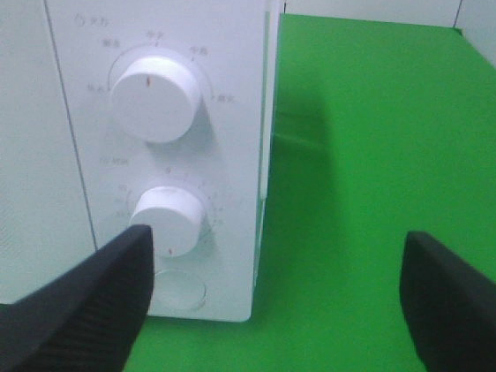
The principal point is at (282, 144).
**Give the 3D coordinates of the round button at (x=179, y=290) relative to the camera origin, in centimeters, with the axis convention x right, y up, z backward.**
-6.4, -9.1, -27.6

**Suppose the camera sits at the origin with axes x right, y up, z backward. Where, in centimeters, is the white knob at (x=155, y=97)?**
-5.6, 2.0, -19.5

